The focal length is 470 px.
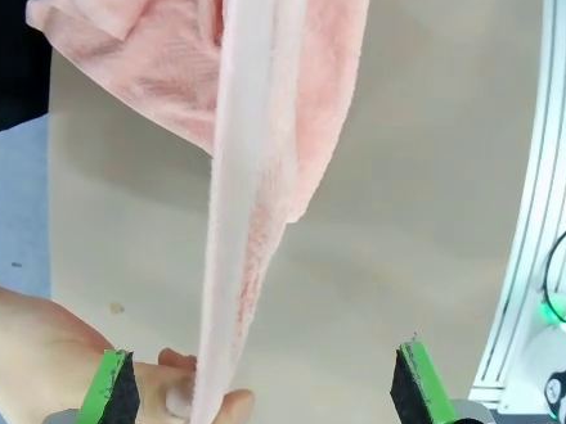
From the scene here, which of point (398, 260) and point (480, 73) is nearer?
point (480, 73)

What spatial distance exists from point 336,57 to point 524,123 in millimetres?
240

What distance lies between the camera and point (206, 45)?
1.654 feet

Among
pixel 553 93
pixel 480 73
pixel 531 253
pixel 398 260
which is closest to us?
pixel 480 73

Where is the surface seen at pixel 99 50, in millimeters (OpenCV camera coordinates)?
(-221, -198, 515)

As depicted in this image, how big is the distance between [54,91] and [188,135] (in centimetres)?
19.0

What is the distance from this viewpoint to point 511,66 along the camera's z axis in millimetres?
491

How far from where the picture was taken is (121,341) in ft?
1.973

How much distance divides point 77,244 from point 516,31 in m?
0.613

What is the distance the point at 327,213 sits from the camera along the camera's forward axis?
0.544 m

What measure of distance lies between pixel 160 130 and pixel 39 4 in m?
0.236

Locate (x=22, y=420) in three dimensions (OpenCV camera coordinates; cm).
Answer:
(-11.1, 8.9, 16.4)

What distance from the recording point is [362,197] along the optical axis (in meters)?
0.537

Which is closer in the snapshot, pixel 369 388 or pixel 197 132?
pixel 197 132

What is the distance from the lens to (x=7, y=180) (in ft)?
4.879

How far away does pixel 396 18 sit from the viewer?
0.489 meters

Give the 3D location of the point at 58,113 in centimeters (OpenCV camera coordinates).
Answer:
(-28.4, -12.7, 53.8)

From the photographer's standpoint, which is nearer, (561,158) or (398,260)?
(398,260)

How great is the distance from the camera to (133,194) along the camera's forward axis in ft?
1.818

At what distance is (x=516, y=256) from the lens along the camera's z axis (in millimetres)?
682

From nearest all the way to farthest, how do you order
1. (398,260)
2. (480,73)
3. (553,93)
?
1. (480,73)
2. (398,260)
3. (553,93)

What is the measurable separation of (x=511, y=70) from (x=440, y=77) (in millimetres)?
91

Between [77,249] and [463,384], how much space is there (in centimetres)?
55.5
